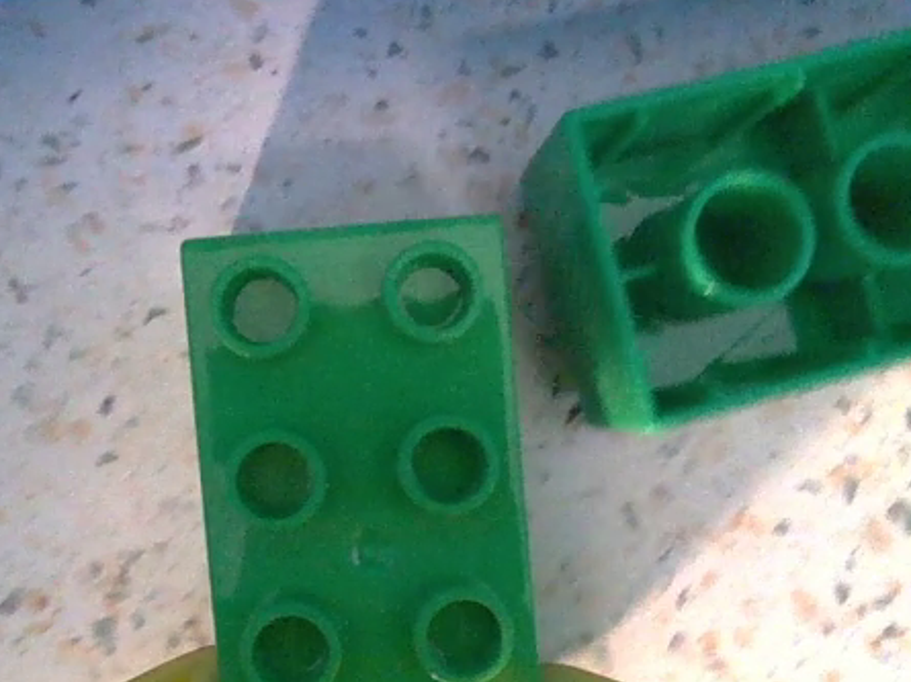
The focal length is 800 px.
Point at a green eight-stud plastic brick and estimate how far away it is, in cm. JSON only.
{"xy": [367, 539], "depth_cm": 7.7}
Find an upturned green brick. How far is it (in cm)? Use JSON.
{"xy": [791, 232], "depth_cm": 7.8}
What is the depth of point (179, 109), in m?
0.096
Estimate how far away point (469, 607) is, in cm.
7.7
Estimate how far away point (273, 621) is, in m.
0.077
